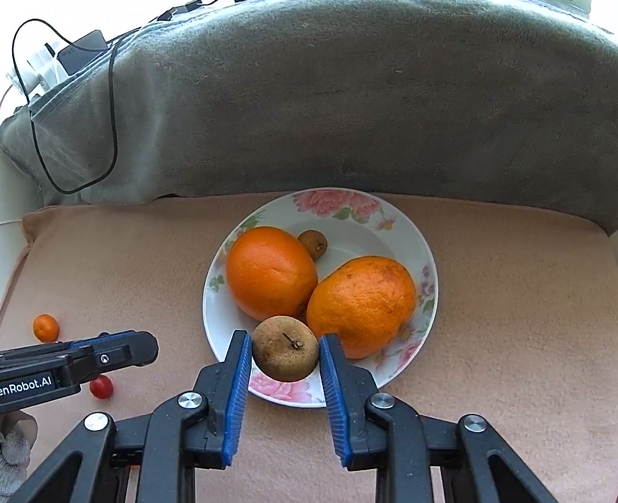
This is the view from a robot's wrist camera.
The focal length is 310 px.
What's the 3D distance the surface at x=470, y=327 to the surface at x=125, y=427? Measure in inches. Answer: 9.0
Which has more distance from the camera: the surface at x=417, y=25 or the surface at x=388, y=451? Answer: surface at x=417, y=25
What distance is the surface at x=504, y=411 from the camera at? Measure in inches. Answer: 6.7
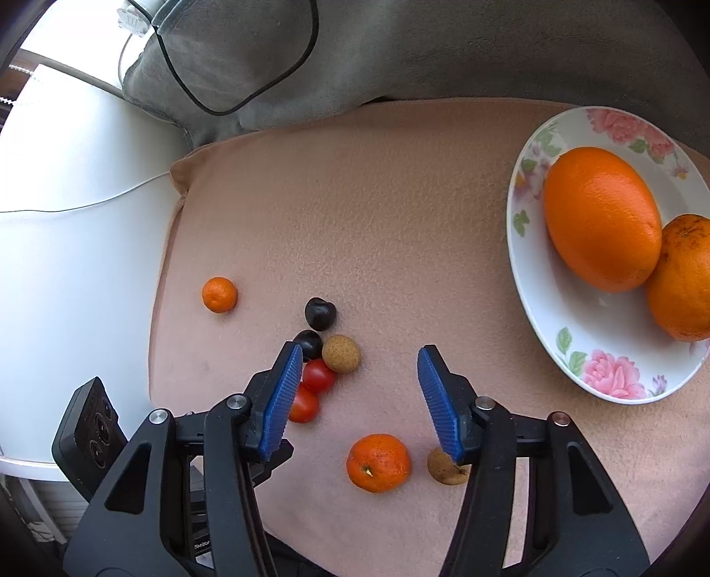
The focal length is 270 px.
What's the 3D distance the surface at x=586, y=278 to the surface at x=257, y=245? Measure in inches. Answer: 10.4
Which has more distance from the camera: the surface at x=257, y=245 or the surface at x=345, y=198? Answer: surface at x=257, y=245
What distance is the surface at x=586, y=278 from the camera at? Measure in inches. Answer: 4.0
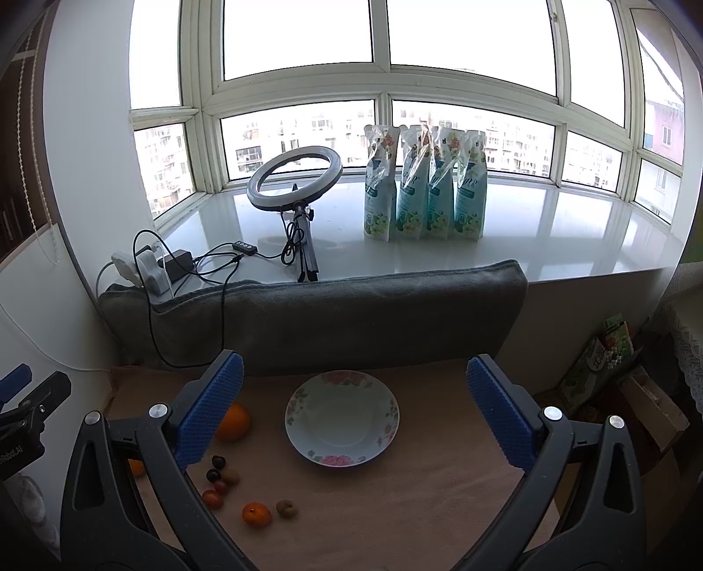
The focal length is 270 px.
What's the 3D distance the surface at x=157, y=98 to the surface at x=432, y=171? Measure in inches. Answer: 36.3
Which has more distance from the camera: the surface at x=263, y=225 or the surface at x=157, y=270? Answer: surface at x=263, y=225
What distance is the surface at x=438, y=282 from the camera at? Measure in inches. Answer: 15.4
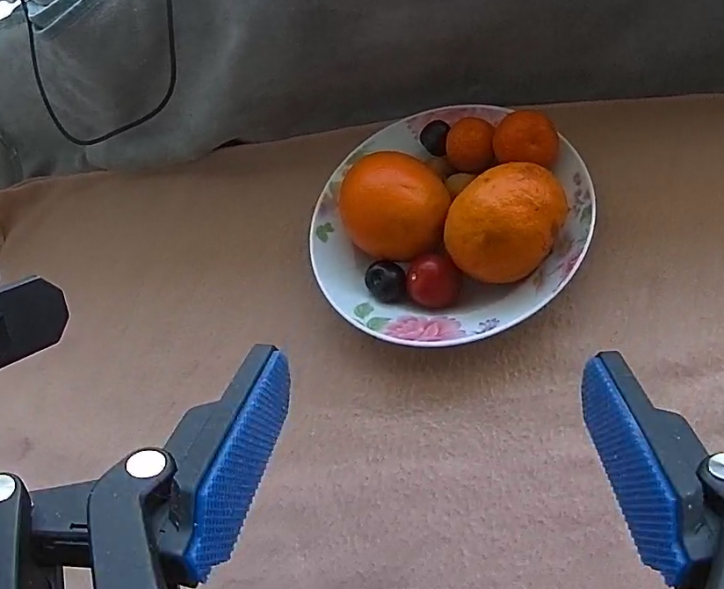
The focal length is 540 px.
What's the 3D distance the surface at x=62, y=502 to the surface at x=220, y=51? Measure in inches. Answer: 13.6
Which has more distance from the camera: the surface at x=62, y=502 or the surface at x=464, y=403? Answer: surface at x=464, y=403
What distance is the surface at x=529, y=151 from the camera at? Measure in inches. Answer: 11.9
